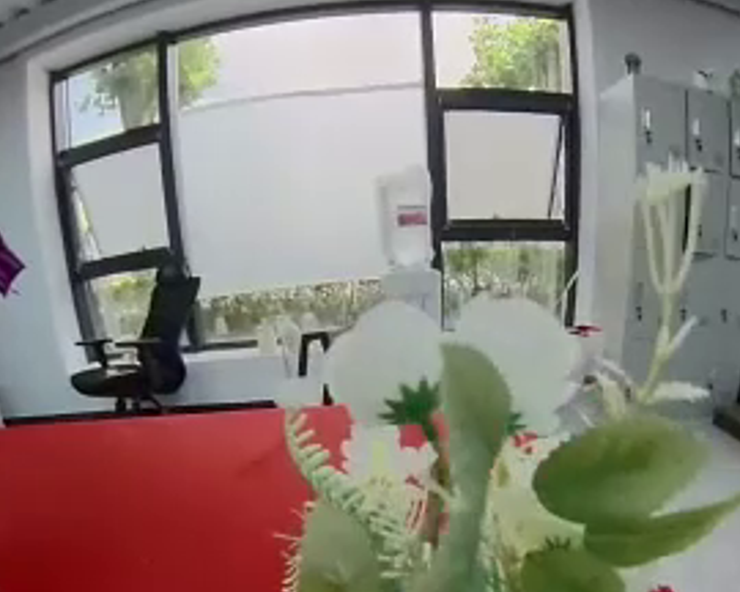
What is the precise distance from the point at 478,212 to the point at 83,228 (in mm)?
2838

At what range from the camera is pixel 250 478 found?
0.302 meters

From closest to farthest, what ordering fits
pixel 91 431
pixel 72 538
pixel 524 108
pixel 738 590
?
pixel 72 538
pixel 91 431
pixel 738 590
pixel 524 108

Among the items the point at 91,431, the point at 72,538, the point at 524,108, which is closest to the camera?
the point at 72,538

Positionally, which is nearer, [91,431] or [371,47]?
[91,431]

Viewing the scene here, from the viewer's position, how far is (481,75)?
265.7 cm

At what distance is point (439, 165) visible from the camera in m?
2.693

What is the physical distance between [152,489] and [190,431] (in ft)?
0.350

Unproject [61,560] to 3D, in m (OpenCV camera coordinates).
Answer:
(-0.211, 0.159, 0.203)

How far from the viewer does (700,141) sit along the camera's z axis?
1.861 meters

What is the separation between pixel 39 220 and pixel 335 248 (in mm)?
2092

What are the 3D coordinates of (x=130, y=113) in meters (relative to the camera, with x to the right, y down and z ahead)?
(-1.662, -1.350, 2.773)

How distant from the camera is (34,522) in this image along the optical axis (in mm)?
245

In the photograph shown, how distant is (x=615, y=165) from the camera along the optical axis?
6.896ft

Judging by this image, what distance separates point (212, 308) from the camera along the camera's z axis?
294.0cm

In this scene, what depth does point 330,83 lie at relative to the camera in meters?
2.716

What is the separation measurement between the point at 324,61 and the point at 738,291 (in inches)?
112.66

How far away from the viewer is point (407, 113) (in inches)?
106.46

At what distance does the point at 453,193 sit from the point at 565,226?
2.584 ft

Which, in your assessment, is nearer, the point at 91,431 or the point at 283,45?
the point at 91,431

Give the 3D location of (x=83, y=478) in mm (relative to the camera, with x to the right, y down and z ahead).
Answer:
(-265, 149, 312)

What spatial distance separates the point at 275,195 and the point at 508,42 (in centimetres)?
183.1

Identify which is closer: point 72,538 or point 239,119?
point 72,538
